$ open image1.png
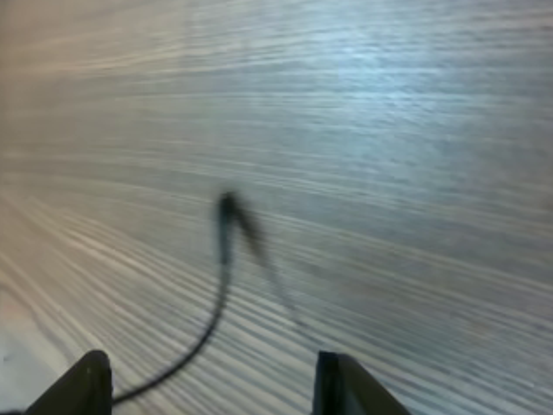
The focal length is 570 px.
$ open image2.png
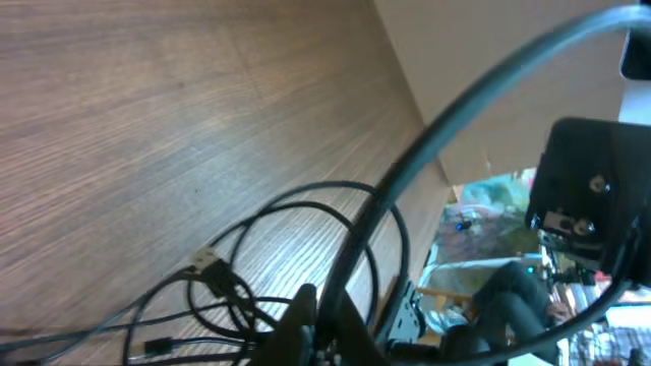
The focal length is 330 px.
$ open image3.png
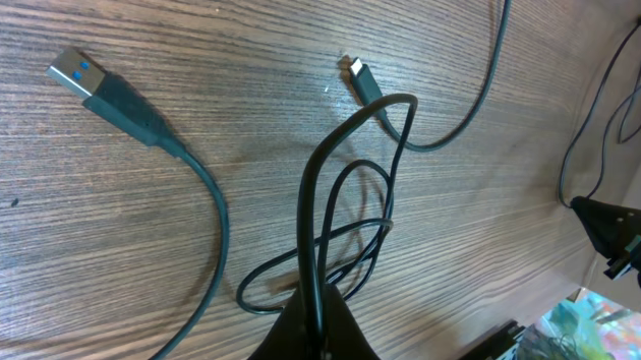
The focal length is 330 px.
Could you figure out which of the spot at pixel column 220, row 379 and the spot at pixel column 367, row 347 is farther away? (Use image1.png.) spot at pixel column 220, row 379
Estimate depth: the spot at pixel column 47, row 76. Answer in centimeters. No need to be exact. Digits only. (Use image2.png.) 23
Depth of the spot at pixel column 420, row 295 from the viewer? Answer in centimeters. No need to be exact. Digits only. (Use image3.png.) 32
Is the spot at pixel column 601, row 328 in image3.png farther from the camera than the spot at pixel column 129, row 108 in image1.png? Yes
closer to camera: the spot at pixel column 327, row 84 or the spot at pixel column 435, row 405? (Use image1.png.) spot at pixel column 435, row 405
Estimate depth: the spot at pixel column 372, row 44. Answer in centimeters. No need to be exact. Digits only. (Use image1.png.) 26
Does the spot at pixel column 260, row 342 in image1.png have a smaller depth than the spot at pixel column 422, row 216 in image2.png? Yes
